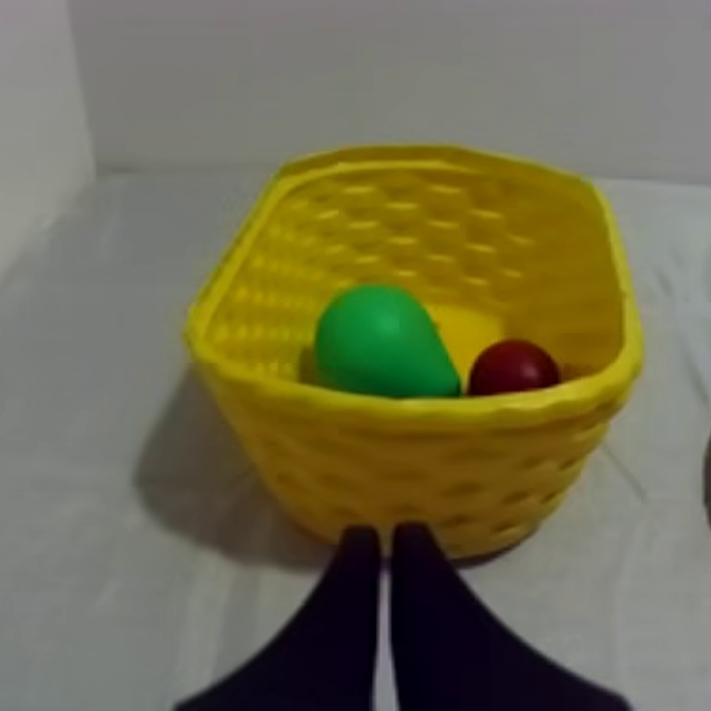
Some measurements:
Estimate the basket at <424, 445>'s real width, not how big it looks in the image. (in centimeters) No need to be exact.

18 centimeters.

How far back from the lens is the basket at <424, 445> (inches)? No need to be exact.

10 inches.

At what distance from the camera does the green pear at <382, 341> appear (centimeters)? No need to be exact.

33 centimeters.

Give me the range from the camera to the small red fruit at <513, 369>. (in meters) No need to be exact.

0.33 meters.

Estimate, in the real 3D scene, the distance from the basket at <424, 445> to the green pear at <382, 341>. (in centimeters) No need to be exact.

10 centimeters.

